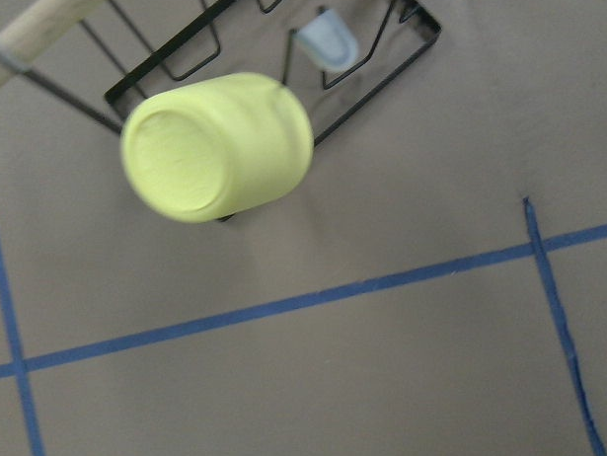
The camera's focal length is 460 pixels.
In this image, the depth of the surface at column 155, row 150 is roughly 22 cm.
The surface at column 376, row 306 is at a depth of 34 cm.
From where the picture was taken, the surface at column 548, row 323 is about 33 cm away.
